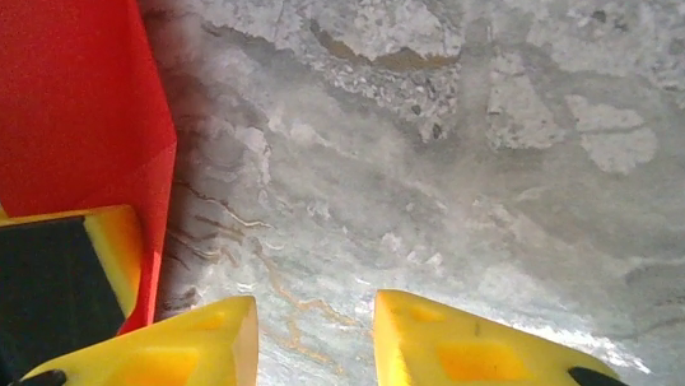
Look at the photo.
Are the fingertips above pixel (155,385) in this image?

yes

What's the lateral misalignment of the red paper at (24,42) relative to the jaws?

3.8 inches left

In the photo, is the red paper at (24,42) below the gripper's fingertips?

no

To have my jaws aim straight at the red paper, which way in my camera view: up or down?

up

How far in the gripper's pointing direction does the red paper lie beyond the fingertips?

3.7 inches

